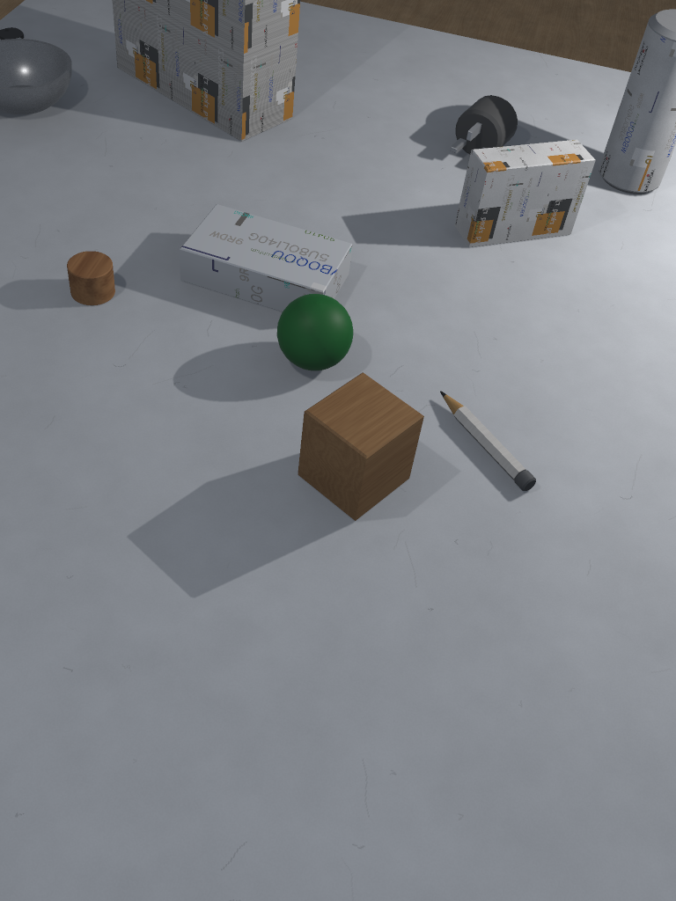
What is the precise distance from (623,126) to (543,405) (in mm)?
292

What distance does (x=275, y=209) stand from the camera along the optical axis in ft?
2.405

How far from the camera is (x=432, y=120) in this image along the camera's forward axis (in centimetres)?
84.9

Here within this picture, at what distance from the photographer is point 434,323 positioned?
26.00 inches

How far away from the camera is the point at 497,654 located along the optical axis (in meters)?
0.488

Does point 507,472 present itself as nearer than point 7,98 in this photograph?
Yes

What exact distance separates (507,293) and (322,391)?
17.6 cm

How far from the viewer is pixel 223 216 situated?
67.4 cm

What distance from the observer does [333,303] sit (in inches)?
23.29

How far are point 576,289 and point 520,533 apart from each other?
0.790 ft

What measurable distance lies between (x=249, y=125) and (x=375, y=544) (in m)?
0.424

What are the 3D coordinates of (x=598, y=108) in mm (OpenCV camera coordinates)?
(245, -321, 894)

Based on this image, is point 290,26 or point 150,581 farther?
point 290,26

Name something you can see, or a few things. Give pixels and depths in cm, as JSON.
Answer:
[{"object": "cylinder", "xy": [91, 278], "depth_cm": 62.1}, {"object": "charger", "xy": [485, 125], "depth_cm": 78.8}]

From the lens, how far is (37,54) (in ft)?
2.655

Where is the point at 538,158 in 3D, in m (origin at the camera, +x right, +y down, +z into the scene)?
(0.145, -0.212, 0.692)

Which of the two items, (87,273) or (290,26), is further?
(290,26)

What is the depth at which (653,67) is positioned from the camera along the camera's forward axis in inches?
28.43
